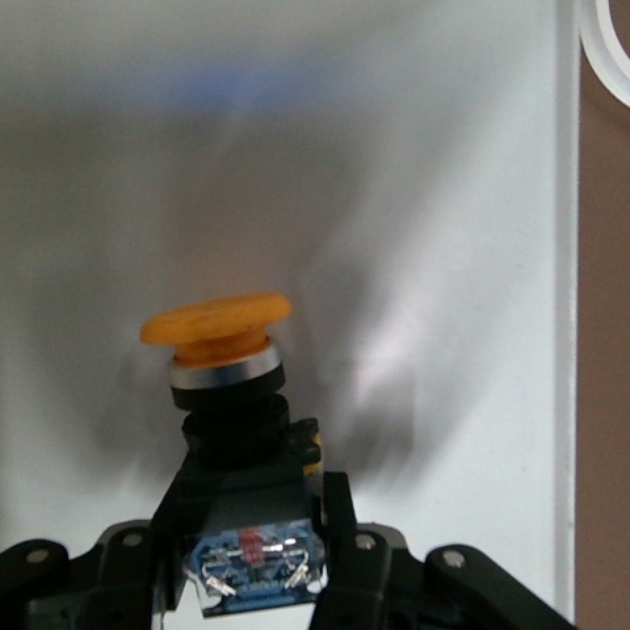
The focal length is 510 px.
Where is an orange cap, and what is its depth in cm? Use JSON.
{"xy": [218, 331], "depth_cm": 12.4}
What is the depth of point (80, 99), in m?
0.144
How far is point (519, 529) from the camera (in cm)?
16.0
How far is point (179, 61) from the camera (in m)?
0.143
